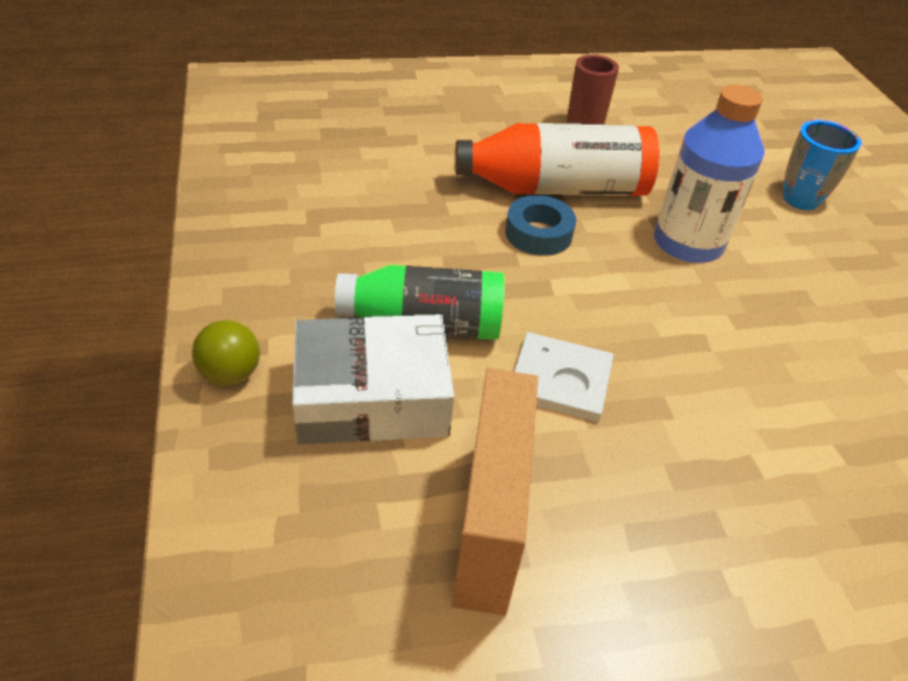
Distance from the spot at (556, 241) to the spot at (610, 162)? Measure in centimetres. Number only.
9

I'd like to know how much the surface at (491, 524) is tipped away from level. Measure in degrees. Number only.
0

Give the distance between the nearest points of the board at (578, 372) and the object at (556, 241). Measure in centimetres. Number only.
10

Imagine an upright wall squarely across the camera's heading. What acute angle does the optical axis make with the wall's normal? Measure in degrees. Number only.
46

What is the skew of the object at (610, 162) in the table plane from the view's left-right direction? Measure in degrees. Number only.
4

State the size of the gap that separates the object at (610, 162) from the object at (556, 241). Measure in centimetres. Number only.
1

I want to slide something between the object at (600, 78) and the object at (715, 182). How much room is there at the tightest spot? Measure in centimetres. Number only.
13

